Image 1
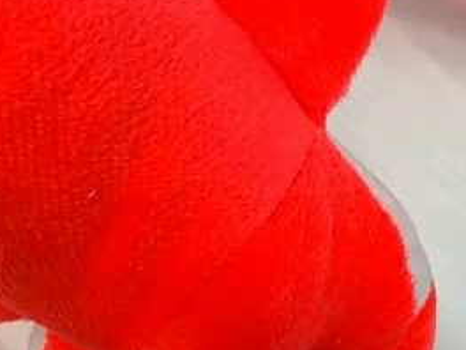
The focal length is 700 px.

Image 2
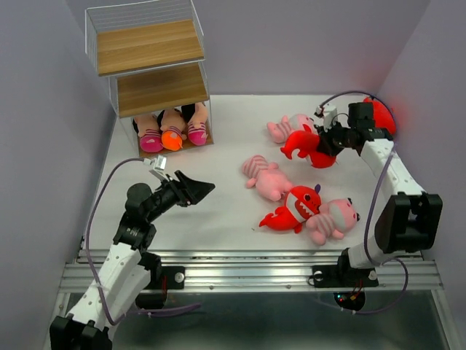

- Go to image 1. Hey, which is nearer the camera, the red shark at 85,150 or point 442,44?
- Of the red shark at 85,150 and point 442,44, the camera is closer to the red shark at 85,150.
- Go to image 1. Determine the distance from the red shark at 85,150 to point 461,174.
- The estimated distance from point 461,174 to the red shark at 85,150 is 22.6 cm.
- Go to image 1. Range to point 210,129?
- Point 210,129 sits 9.7 cm from the camera.
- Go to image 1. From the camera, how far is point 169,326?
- The distance between the lens and point 169,326 is 9.5 cm.
